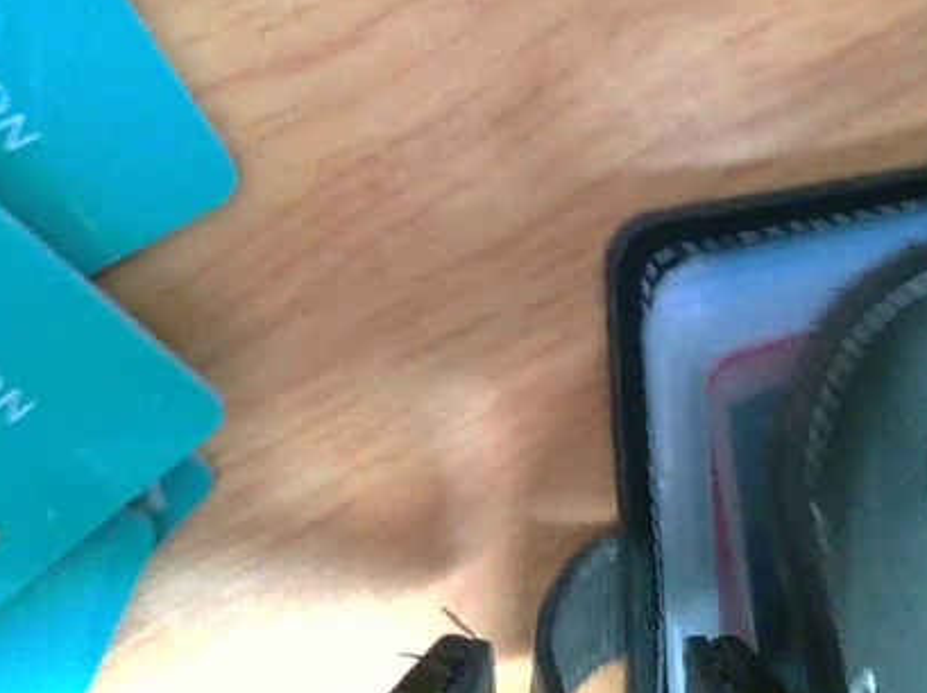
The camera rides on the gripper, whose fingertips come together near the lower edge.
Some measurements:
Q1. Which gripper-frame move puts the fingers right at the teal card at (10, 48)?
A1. 0.044 m left, 0.065 m up, 0.001 m back

